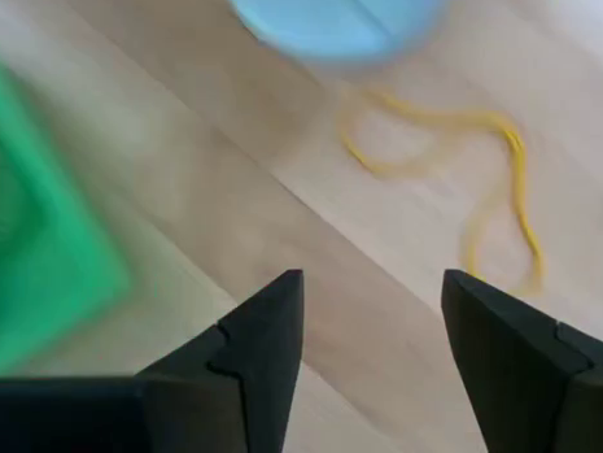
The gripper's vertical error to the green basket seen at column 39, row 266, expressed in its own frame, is 0.02m down.
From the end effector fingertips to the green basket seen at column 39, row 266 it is 0.14m.
